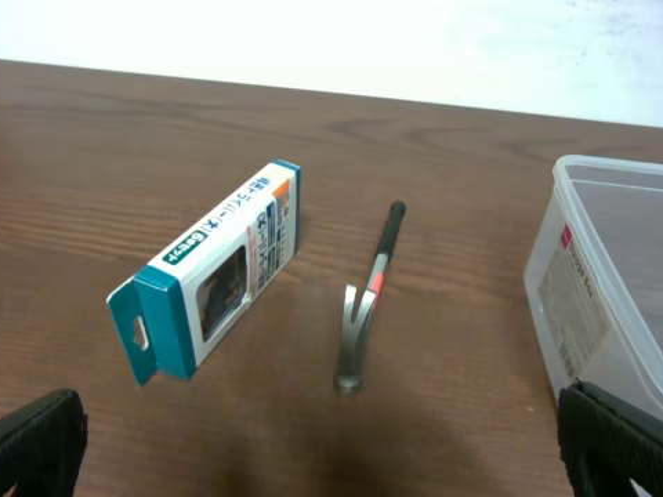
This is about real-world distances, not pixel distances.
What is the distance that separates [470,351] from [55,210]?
0.348 m

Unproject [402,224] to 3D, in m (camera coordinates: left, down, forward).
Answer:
(-0.062, -0.021, 0.390)

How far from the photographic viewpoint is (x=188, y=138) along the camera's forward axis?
48.3 cm

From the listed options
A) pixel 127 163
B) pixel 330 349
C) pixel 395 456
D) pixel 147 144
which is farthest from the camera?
pixel 147 144

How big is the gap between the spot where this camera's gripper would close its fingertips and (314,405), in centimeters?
17.1

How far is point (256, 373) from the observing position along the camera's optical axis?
27.0 cm

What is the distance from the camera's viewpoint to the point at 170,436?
238 millimetres

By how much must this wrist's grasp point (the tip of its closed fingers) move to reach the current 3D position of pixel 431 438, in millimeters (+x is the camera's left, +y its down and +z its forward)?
(-55, 71, 150)

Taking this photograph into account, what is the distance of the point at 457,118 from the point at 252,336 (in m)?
0.407

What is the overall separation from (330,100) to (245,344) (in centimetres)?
39.1

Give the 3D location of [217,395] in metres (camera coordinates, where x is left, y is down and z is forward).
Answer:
(0.065, 0.085, 0.258)

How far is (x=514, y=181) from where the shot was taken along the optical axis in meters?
0.455

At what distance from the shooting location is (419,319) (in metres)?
0.310

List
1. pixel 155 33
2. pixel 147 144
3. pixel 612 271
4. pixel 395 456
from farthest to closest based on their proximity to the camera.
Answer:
1. pixel 155 33
2. pixel 147 144
3. pixel 395 456
4. pixel 612 271

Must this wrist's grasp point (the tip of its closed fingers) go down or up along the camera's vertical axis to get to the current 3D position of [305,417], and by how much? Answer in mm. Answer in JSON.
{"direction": "down", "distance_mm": 61}

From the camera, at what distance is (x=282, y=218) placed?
30.0cm

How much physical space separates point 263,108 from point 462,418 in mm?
430

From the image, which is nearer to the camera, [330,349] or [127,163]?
[330,349]

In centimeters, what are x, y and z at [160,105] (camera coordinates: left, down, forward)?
(20.5, -17.2, 54.0)

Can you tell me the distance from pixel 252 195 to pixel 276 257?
0.187ft

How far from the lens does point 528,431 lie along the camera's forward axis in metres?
0.251

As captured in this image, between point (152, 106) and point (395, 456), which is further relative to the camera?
point (152, 106)

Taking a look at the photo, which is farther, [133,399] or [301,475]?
[133,399]

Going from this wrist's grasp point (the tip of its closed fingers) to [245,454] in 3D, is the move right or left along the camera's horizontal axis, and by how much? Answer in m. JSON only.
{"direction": "left", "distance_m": 0.045}

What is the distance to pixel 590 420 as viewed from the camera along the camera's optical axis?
81mm

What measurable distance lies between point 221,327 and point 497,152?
371 millimetres

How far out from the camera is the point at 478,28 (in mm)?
525
